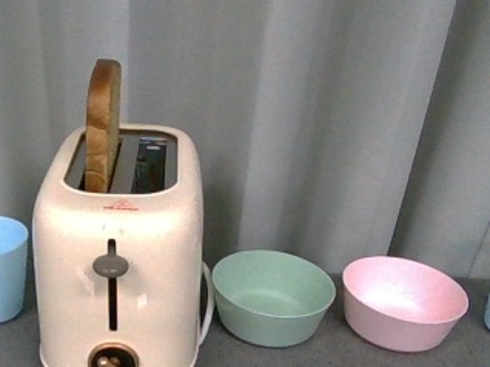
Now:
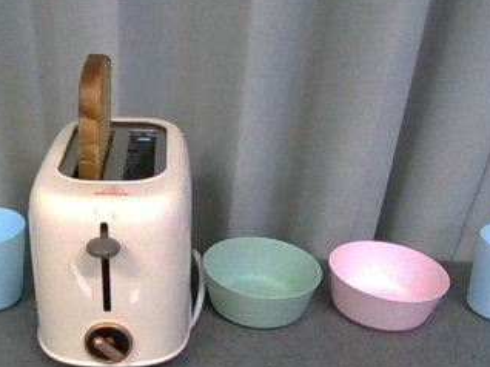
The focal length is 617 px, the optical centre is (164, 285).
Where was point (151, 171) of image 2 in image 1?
[161, 183]
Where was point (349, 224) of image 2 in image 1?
[362, 237]
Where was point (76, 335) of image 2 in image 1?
[80, 354]
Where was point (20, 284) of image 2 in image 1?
[22, 297]
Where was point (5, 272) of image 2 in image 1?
[6, 284]
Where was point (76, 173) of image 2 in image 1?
[82, 184]
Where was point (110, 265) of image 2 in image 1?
[117, 284]
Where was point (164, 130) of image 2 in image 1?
[174, 139]
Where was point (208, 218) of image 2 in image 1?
[217, 228]
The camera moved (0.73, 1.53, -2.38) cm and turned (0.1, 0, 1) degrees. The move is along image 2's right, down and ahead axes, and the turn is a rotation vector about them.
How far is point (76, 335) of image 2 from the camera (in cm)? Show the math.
Same point in image 1: (80, 354)
Lens distortion: small
With the camera's turn undone = (80, 354) rotated by (-0.1, 0, -1) degrees = (81, 357)
Disparity in y = 357 - 335 = 22 px
Pixels from centre = 357 - 285 = 72 px
Depth = (focal length * move down - pixels from centre * move ahead) / disparity = (617 * 1.53 - 72 * (-2.38)) / 22 = (944.01 - (-171.36)) / 22 = 1115.37 / 22 = 50.7 cm
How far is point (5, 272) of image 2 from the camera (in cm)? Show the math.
Same point in image 1: (6, 284)
Lens distortion: small
With the camera's turn undone = (6, 284) rotated by (-0.1, 0, -1) degrees = (6, 288)
Disparity in y = 288 - 272 = 16 px
Pixels from centre = 288 - 285 = 3 px
Depth = (focal length * move down - pixels from centre * move ahead) / disparity = (617 * 1.53 - 3 * (-2.38)) / 16 = (944.01 - (-7.14)) / 16 = 951.15 / 16 = 59.4 cm
